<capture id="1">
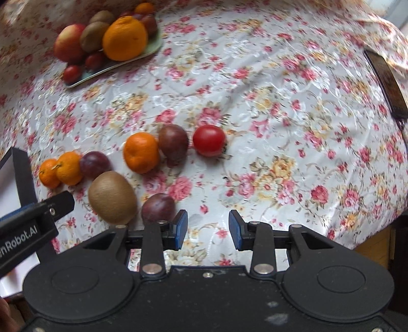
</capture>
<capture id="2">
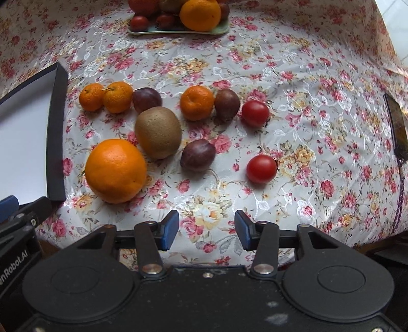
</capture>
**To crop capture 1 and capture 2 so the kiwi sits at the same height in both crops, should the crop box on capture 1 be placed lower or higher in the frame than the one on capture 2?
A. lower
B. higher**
A

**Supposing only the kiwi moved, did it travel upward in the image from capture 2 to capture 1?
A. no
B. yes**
A

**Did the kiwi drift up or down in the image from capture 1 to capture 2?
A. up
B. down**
A

